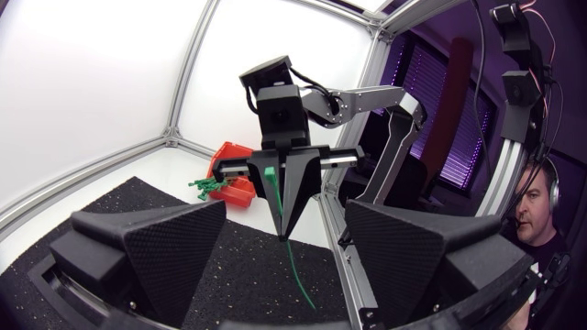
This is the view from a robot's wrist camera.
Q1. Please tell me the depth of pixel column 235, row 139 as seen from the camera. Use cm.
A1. Pixel column 235, row 139 sits about 84.6 cm away.

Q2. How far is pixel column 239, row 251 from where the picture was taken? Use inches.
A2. I'd say 15.6 in.

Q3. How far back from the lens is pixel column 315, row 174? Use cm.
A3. Its depth is about 20.0 cm.

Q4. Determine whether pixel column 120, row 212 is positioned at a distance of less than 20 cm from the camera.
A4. Nope

